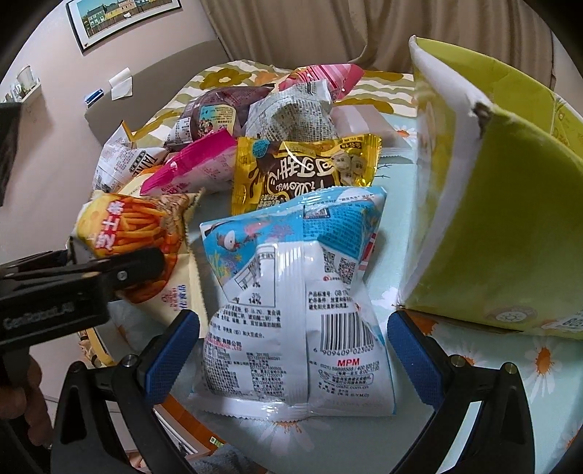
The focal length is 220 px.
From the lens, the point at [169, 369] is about 7.3 centimetres away.
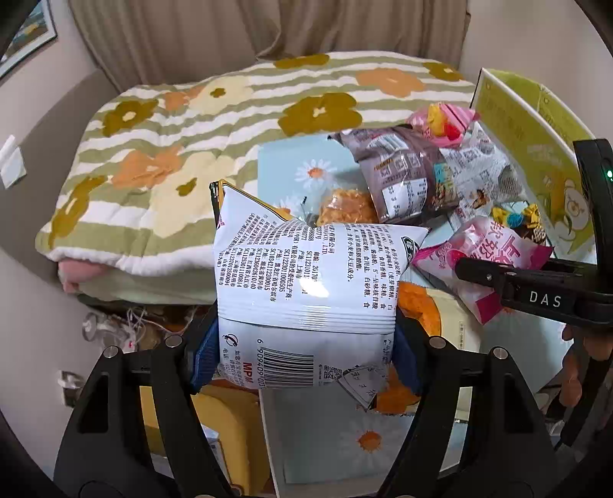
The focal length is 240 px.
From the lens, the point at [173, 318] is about 84.0 centimetres away.
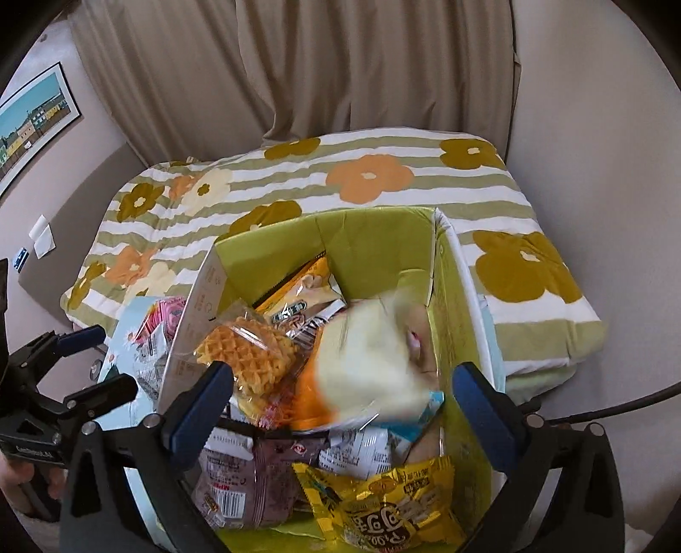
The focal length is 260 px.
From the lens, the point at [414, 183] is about 74.4 centimetres away.
